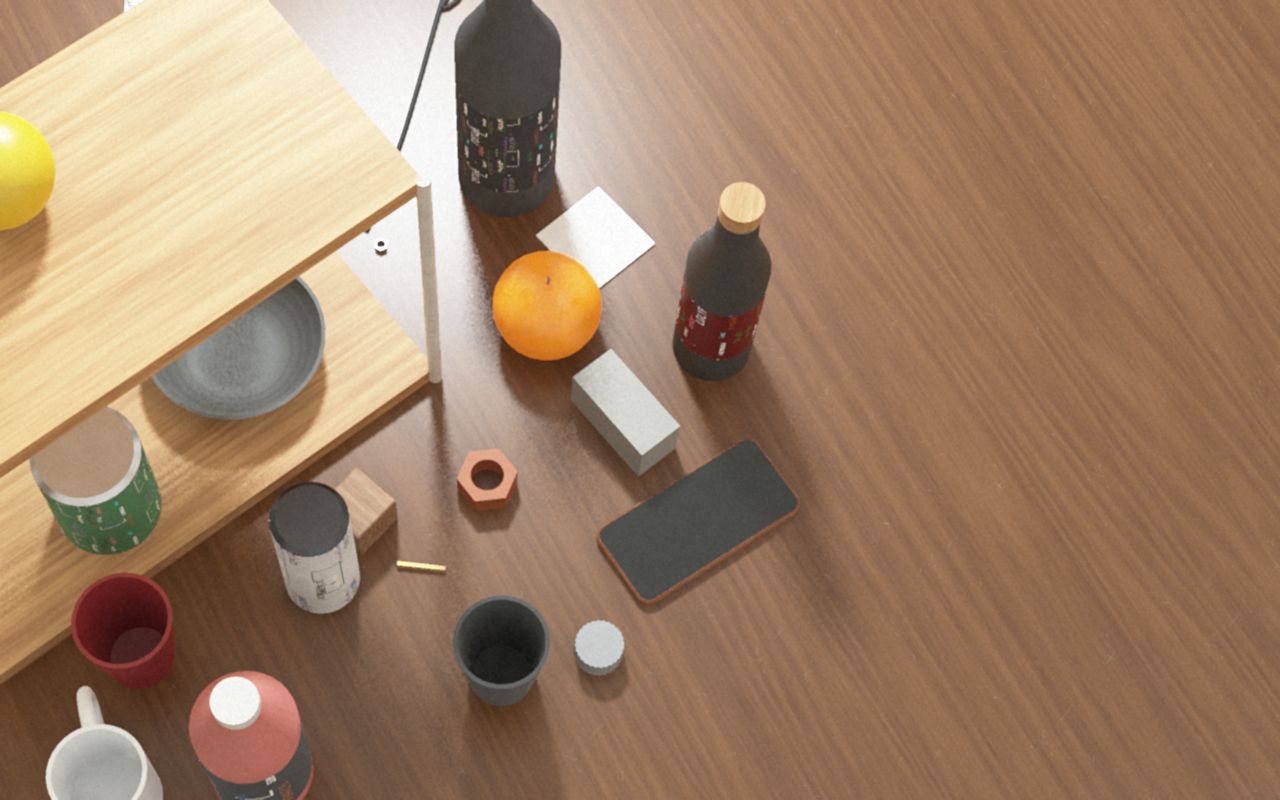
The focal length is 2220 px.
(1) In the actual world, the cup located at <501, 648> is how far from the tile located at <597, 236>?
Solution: roughly 34 centimetres
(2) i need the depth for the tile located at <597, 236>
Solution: roughly 172 centimetres
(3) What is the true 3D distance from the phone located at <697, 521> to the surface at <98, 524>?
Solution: roughly 43 centimetres
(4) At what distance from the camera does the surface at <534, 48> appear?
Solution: roughly 153 centimetres
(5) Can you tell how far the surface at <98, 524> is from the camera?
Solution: roughly 152 centimetres
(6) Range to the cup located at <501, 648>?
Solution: roughly 158 centimetres
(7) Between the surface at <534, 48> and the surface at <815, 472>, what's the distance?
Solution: roughly 38 centimetres
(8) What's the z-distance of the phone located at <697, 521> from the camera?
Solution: roughly 162 centimetres
